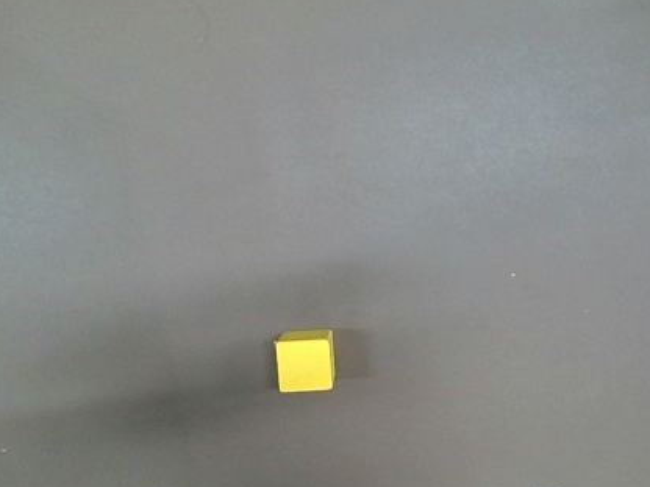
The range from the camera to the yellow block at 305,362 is 56.1cm.
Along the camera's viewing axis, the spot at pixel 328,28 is 58.0cm out.
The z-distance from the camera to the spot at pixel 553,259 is 57.0cm.
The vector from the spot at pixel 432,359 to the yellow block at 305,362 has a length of 13.0cm.
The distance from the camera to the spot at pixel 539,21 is 55.3cm.
